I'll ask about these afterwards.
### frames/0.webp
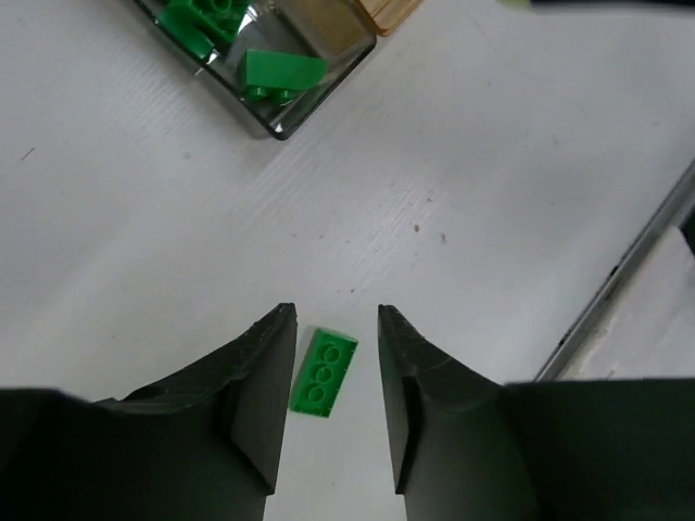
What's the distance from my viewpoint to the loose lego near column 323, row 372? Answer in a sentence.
The estimated depth of the loose lego near column 323, row 372 from the camera is 321 mm.
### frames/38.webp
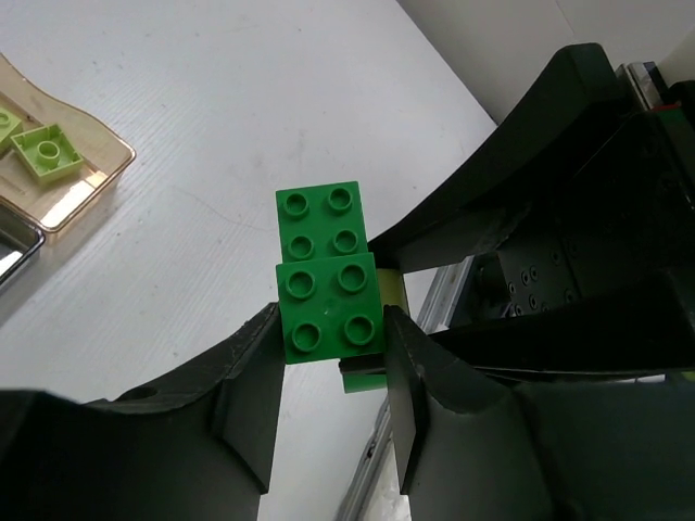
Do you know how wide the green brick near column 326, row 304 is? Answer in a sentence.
For the green brick near column 326, row 304, the width is 31 mm.
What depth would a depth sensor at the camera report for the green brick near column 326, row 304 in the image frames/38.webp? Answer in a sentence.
Along the camera's viewing axis, the green brick near column 326, row 304 in the image frames/38.webp is 133 mm out.
